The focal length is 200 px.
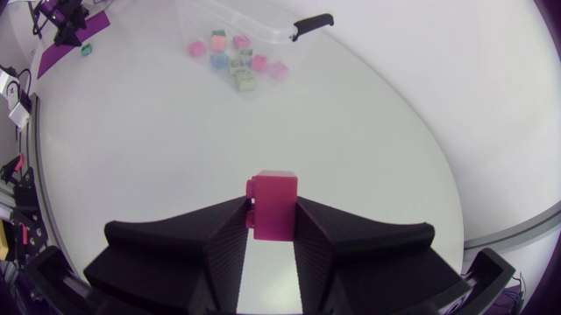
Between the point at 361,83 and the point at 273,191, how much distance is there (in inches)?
19.74

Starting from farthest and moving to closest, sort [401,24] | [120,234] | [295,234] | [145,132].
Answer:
[401,24]
[145,132]
[295,234]
[120,234]

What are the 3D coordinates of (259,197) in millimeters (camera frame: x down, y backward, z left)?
(24, -95, 6)

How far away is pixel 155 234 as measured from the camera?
0.128 feet

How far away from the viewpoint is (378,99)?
18.72 inches

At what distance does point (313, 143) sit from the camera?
361 mm

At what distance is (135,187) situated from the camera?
254mm

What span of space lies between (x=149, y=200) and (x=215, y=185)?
0.108m

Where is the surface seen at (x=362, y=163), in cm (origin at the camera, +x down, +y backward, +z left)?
(3.1, -36.7, -17.8)

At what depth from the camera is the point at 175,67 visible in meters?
0.375

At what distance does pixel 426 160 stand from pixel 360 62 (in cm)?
35.4

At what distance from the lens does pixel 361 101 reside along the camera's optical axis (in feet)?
1.475

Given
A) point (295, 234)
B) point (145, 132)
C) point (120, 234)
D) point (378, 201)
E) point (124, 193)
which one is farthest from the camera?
point (378, 201)

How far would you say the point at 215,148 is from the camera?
0.315 metres

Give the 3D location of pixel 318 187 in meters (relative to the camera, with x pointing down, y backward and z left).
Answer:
(0.068, -0.324, -0.077)

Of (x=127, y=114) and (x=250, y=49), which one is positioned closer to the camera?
(x=250, y=49)

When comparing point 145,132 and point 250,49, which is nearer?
point 250,49

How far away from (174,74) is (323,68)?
0.356m

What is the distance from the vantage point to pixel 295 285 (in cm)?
24.4

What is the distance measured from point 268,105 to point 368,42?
410 millimetres

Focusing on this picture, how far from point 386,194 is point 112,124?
55.2cm

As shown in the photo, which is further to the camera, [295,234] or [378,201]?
[378,201]

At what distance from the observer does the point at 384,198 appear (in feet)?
1.125
